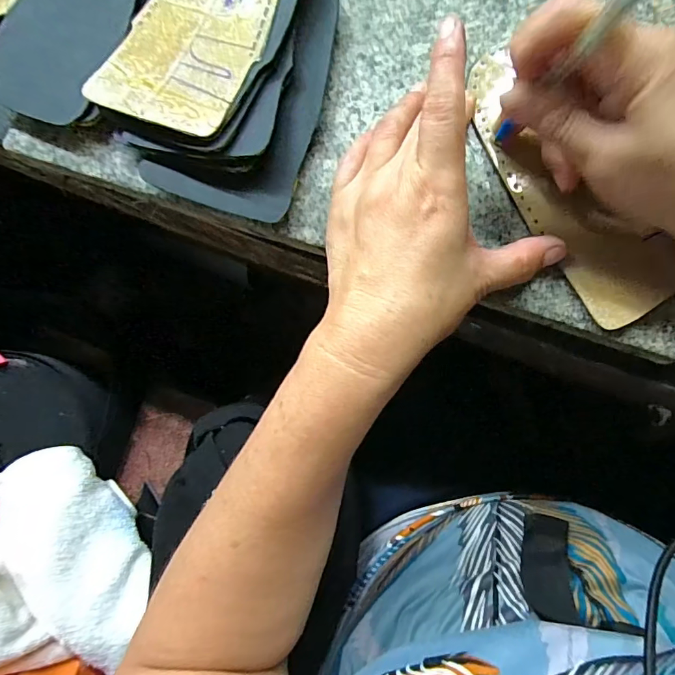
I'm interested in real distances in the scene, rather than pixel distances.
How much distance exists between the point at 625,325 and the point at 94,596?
47.1cm

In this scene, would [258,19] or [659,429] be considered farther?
[659,429]

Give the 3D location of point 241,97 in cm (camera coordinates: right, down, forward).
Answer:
(-4.7, -12.6, 25.5)

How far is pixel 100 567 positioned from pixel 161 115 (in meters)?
0.384

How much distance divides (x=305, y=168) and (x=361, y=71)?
0.219 ft

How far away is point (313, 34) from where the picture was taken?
26.5 centimetres

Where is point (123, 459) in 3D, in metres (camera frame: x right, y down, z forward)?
(-0.234, 0.142, 0.544)

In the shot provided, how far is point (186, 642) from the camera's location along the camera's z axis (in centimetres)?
22.4

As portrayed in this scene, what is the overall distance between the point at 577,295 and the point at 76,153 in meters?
0.299

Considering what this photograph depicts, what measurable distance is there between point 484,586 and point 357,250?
0.776ft

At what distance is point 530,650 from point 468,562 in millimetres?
101

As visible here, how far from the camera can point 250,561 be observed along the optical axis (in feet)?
0.736

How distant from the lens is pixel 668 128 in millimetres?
164

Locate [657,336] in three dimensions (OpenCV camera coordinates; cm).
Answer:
(17.2, -0.1, 21.4)

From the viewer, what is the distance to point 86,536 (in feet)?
1.449

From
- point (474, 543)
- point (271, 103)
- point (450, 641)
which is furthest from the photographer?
point (474, 543)

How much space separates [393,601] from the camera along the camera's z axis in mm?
307

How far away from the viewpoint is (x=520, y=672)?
0.628ft

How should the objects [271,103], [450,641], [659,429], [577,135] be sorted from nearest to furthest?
[577,135], [450,641], [271,103], [659,429]

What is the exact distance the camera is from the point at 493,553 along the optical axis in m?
0.298

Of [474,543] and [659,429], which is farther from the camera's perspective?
[659,429]

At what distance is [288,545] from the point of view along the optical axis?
0.741ft

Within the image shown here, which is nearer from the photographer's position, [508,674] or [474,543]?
[508,674]
